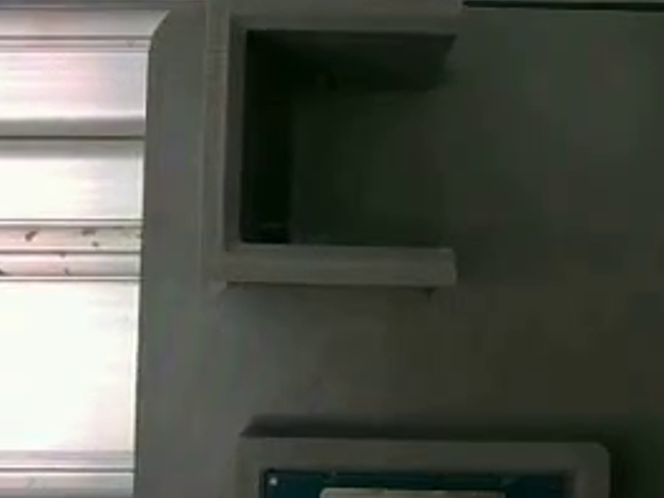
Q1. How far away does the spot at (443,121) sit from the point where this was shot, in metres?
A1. 0.167

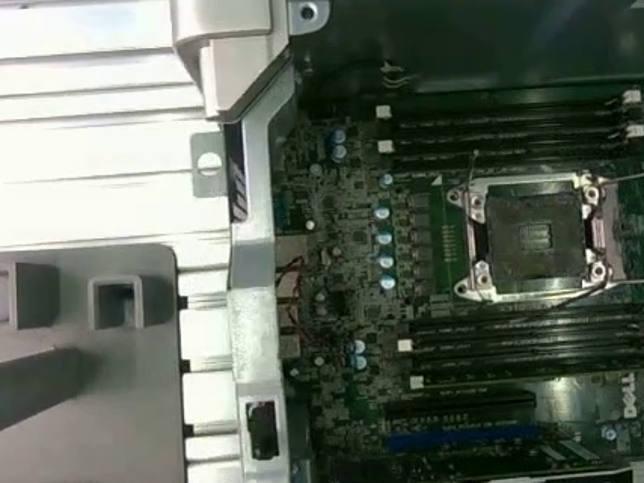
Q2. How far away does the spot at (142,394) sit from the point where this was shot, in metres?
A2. 0.365

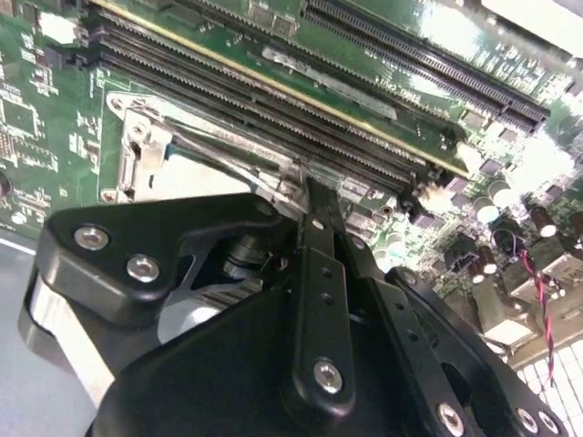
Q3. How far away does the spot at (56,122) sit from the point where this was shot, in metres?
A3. 0.166

